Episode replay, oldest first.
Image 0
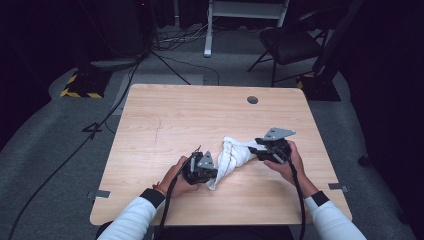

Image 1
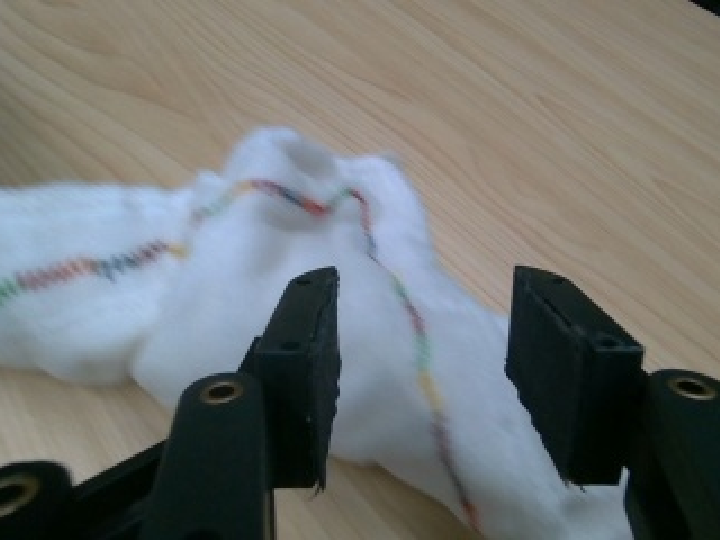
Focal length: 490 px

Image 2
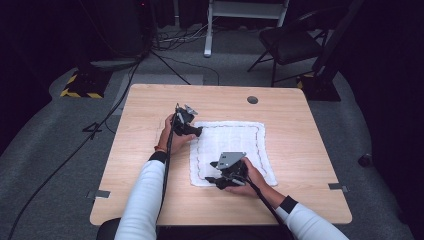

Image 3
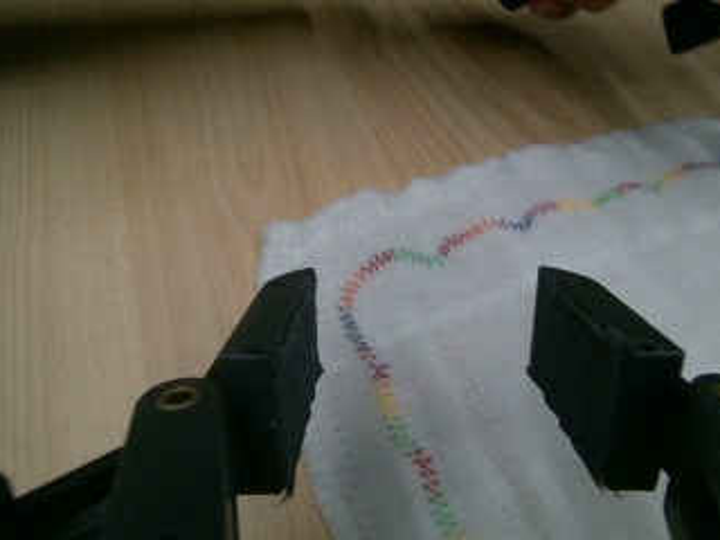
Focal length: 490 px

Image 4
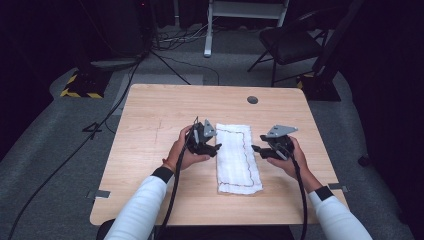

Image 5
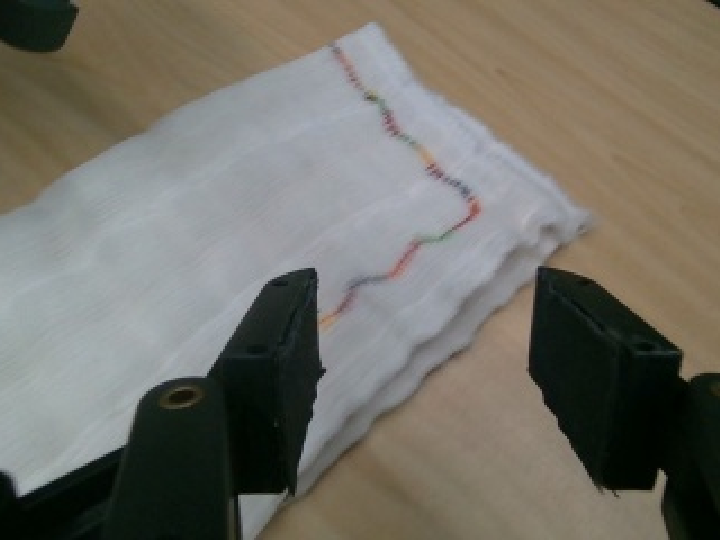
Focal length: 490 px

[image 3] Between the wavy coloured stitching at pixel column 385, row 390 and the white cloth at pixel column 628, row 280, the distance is 9 cm.
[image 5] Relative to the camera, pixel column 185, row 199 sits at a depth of 19 cm.
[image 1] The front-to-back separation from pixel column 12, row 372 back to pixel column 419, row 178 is 6 cm.
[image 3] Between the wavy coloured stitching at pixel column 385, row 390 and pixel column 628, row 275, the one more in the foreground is the wavy coloured stitching at pixel column 385, row 390.
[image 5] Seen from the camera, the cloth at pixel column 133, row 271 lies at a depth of 18 cm.
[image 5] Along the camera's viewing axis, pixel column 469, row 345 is 18 cm out.
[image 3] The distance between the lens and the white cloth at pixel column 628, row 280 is 16 cm.
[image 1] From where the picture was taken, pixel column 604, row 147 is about 25 cm away.
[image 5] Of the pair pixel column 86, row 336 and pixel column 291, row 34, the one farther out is pixel column 291, row 34.
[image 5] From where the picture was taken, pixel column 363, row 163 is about 21 cm away.
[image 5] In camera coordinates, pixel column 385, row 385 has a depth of 16 cm.
